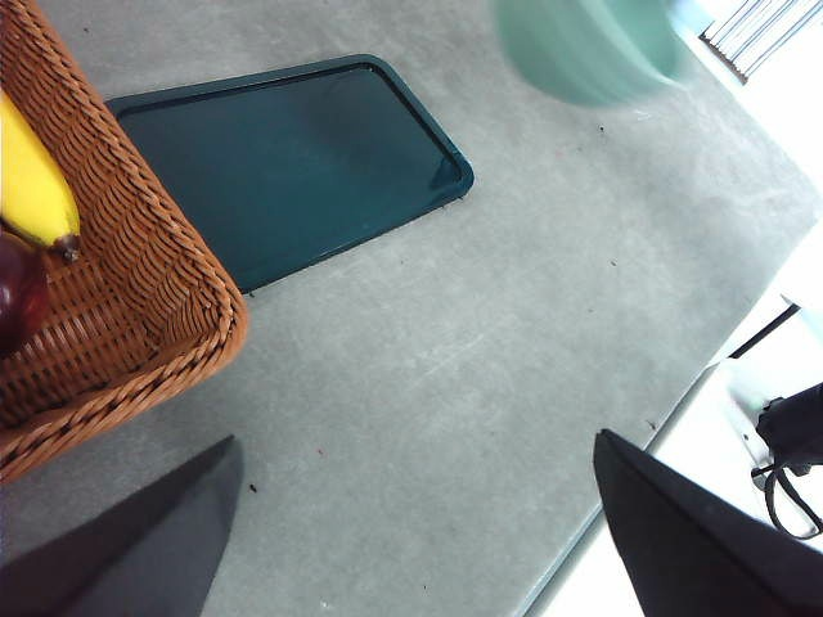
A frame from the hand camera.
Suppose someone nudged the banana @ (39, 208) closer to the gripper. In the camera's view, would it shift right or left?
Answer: Right.
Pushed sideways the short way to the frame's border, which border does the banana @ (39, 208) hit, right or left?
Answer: Left.
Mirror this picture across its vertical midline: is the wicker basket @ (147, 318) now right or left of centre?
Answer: Right.
